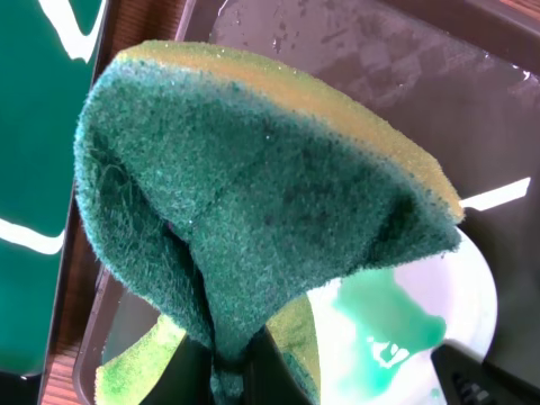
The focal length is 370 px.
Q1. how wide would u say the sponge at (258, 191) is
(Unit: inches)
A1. 2.2

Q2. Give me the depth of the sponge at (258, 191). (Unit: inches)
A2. 2.5

